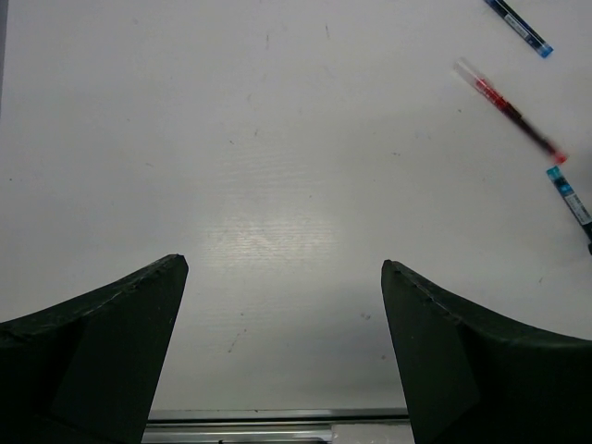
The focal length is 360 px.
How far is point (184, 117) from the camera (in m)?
0.379
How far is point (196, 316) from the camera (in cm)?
34.9
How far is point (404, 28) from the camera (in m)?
0.372
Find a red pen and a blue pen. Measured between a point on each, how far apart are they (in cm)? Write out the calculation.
Red pen: pixel (469, 73), depth ≈ 36.0 cm
Blue pen: pixel (541, 48), depth ≈ 35.5 cm
Difference in the image plane ≈ 7.3 cm
Depth difference = 36.0 - 35.5 = 0.5 cm
Straight-line distance = sqrt(difference in the image plane^2 + depth difference^2) = sqrt(7.3^2 + 0.5^2) = 7.3 cm
